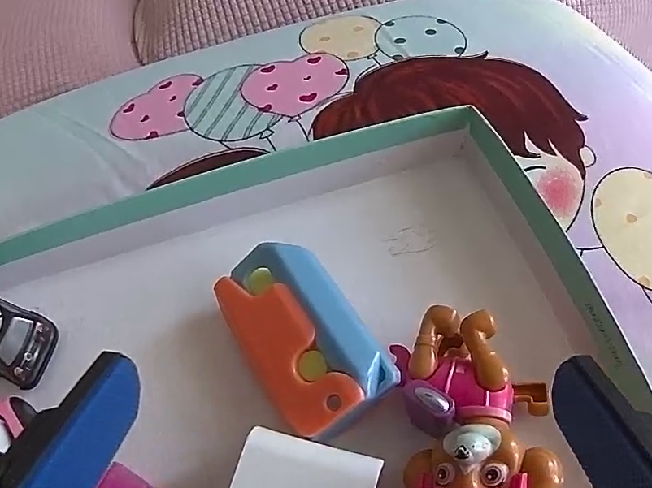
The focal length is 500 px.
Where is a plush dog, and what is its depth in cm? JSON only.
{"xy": [475, 485], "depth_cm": 12.2}
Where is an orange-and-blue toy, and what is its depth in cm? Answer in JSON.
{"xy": [302, 339], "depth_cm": 15.9}
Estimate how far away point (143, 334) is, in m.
0.190
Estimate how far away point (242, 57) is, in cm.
31.0
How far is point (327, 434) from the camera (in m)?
0.150
